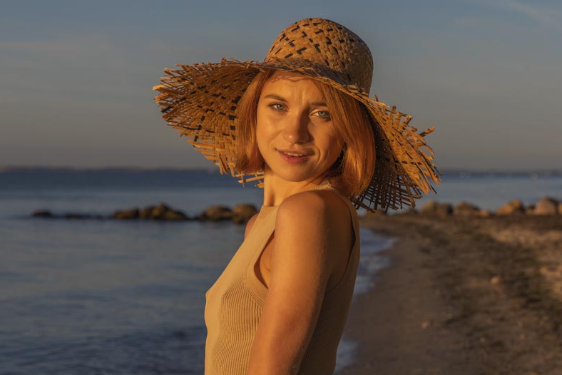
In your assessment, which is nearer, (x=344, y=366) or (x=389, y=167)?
(x=389, y=167)

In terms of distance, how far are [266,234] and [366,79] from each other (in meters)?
0.64

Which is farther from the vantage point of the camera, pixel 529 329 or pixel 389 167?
pixel 529 329

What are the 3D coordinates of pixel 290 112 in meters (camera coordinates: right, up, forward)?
(0.03, 0.21, 1.88)

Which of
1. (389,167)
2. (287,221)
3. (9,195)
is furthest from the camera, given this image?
(9,195)

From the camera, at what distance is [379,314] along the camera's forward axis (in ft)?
38.9

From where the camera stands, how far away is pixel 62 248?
26508 millimetres

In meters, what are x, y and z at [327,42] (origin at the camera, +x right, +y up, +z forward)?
(0.14, 0.43, 1.97)

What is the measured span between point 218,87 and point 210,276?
16724 millimetres

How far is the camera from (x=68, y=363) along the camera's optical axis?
10.2 m

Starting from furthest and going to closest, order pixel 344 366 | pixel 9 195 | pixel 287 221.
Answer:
pixel 9 195, pixel 344 366, pixel 287 221

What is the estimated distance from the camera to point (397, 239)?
25.0 meters

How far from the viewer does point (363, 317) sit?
38.4ft

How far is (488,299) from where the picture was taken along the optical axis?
39.2 feet

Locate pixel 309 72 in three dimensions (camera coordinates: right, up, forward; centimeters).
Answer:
(8, 31, 178)

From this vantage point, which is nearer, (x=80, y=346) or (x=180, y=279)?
(x=80, y=346)

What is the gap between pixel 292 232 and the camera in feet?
5.09

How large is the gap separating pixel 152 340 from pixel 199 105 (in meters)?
9.56

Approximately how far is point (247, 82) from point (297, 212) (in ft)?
2.72

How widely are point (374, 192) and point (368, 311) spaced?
1016 centimetres

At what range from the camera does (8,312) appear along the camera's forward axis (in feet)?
46.1

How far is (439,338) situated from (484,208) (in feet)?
128

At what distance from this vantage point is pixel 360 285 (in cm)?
1503
